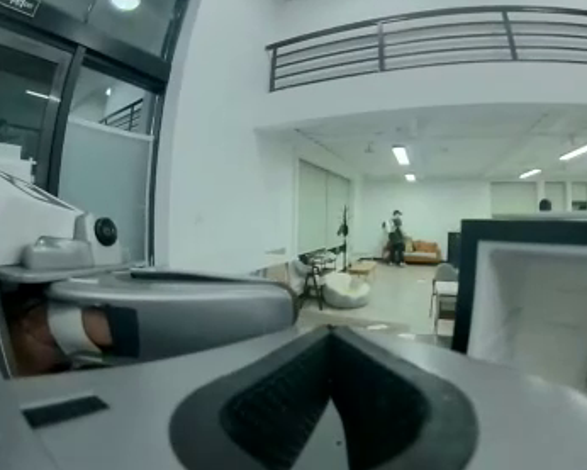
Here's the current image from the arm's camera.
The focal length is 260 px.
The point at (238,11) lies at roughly 255.8 cm from the camera.
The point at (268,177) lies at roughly 362.3 cm from the camera.
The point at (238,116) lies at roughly 293.1 cm from the camera.
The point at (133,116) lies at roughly 222.3 cm from the camera.
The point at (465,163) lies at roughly 453.7 cm from the camera.
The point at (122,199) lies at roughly 220.5 cm from the camera.
